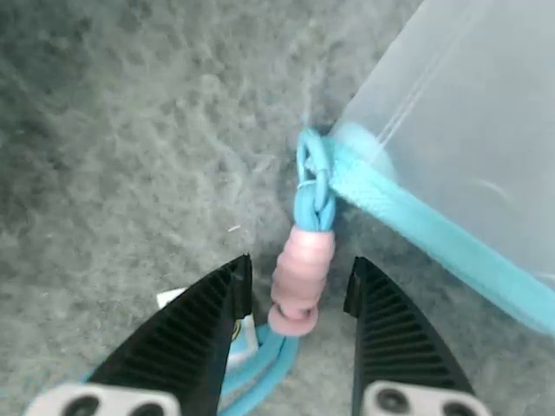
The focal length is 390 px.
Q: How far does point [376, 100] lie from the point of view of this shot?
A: Approximately 12 cm.
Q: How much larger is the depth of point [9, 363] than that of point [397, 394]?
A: Just about 6 cm.
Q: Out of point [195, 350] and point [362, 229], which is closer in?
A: Point [195, 350] is in front.
